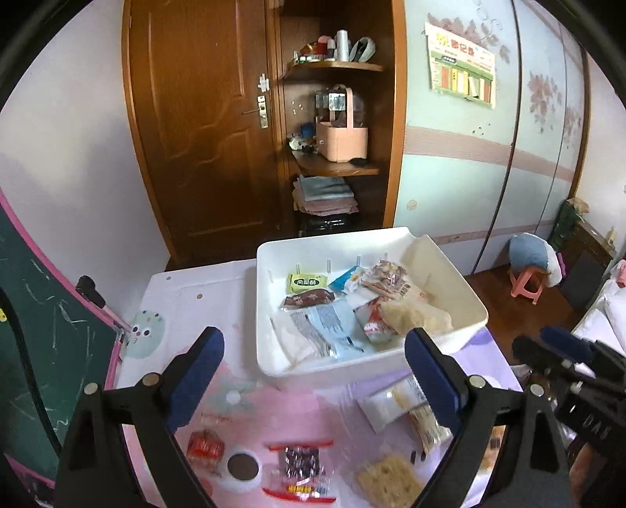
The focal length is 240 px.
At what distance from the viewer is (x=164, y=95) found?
91.2 centimetres

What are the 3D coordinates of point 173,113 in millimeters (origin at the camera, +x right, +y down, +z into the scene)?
(-787, -865, 1002)

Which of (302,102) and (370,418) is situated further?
(302,102)

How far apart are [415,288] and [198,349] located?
16.15 inches

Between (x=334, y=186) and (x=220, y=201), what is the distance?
72.6cm

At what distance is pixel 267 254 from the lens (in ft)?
1.376

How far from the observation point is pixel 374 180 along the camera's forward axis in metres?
0.943

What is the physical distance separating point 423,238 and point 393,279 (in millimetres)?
109

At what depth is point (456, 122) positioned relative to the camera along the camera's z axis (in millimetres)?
725

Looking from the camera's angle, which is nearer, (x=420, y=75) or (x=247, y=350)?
(x=247, y=350)

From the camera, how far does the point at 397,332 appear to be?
29.0 cm

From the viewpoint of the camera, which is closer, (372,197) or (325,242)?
(325,242)

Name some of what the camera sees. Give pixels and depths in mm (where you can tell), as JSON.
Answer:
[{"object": "wooden door", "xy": [203, 117], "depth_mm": 1071}, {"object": "red-striped candy bag", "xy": [299, 469], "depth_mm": 200}, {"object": "cracker pack", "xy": [387, 481]}, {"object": "green chalkboard", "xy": [38, 313]}, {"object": "pink stool", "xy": [526, 283]}, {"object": "white plastic bin", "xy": [465, 313], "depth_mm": 317}]

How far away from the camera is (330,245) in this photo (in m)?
0.442

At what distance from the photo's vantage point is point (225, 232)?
5.132 feet

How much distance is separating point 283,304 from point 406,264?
27.2 centimetres

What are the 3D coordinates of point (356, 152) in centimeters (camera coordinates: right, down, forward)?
(18.9, -47.2, 92.1)

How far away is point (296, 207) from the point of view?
134.1 centimetres
